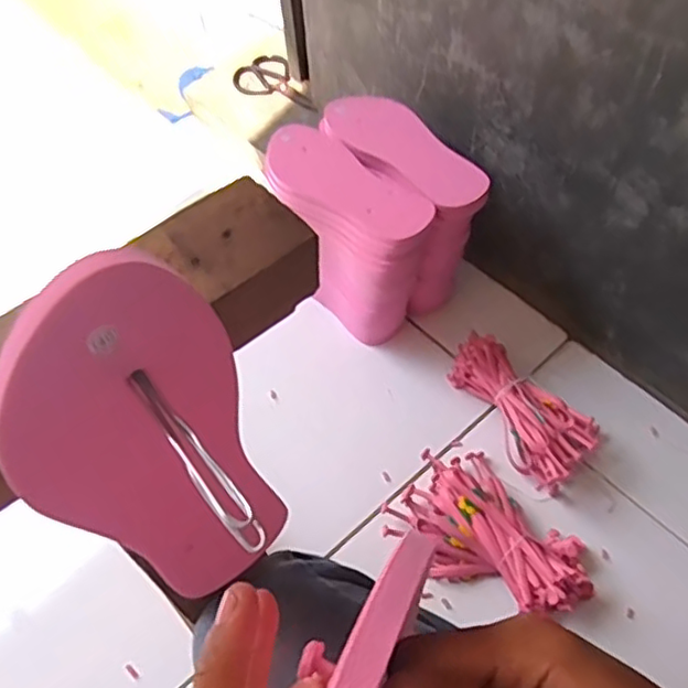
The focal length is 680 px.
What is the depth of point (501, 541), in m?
0.730
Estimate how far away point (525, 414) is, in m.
0.812
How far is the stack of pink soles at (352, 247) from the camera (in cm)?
89.5
